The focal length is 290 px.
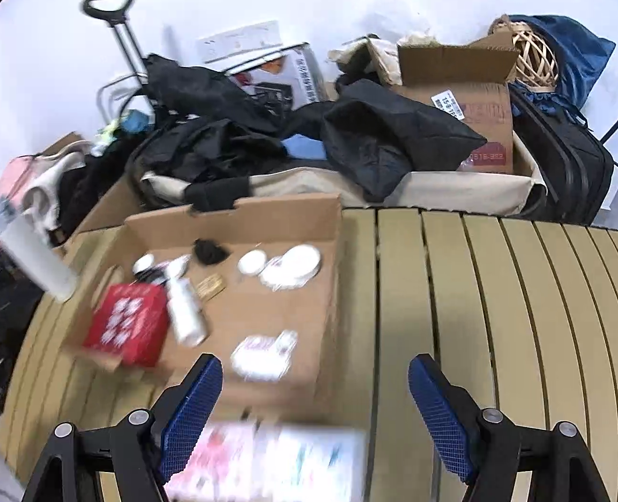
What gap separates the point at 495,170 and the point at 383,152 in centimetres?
24.3

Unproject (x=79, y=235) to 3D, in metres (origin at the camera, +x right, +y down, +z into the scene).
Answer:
(-0.526, -0.050, 0.521)

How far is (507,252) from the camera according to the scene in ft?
0.99

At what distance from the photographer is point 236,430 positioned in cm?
21.4

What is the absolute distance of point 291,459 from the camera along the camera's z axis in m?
0.17

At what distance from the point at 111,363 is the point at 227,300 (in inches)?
5.91

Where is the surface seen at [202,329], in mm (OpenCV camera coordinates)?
(-114, 81, 287)

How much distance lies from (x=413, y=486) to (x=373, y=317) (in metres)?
0.17

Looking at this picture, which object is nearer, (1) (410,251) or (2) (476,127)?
(1) (410,251)

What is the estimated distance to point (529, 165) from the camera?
0.38 metres

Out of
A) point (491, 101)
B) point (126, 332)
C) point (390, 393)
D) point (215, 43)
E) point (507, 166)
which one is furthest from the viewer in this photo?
point (215, 43)

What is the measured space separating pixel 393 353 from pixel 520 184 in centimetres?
33.4

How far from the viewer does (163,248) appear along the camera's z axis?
0.40m

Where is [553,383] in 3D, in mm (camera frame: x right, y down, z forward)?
(242, 123, 191)

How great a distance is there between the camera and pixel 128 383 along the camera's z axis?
273 millimetres

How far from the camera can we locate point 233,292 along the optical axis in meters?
0.33

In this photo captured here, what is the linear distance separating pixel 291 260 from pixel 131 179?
0.46 metres

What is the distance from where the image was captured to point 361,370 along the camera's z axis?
0.25m

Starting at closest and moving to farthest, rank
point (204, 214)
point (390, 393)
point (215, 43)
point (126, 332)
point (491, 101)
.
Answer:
point (390, 393), point (126, 332), point (204, 214), point (491, 101), point (215, 43)

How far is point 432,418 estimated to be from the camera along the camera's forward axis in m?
0.08

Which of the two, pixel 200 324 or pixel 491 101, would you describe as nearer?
pixel 200 324

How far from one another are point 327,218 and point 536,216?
323mm

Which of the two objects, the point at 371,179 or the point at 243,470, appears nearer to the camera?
the point at 243,470
